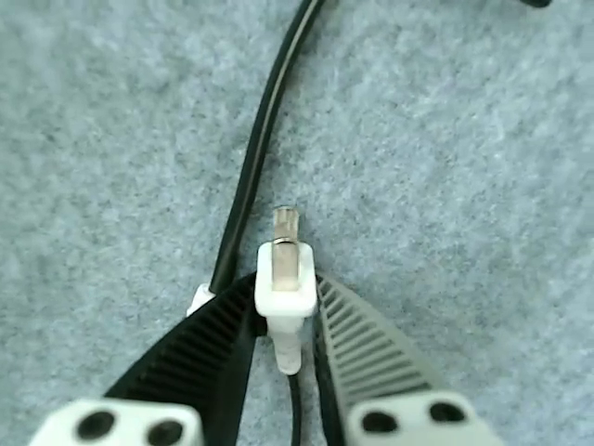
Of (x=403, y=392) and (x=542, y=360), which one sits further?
(x=542, y=360)

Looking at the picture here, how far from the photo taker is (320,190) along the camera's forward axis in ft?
0.354

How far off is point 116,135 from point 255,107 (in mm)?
32

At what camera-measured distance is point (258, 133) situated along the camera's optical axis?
0.091m

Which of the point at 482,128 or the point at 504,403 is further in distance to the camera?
the point at 504,403

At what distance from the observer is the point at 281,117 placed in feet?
0.321

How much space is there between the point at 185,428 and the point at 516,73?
106mm

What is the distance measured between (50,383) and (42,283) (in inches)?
1.37

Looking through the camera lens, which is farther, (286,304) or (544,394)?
(544,394)

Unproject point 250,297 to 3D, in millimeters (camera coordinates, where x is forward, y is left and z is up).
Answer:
(113, 13, -20)

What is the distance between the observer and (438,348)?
14.1 cm

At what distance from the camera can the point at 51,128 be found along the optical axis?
92mm

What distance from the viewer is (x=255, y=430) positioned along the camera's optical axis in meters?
0.146

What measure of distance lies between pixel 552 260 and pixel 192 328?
0.109m

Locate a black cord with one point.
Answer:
(261,158)

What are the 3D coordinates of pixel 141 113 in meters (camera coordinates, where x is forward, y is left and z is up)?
(0.093, 0.034, 0.024)

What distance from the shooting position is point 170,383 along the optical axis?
0.279 feet

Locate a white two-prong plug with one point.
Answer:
[285,271]

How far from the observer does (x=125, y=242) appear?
0.348ft
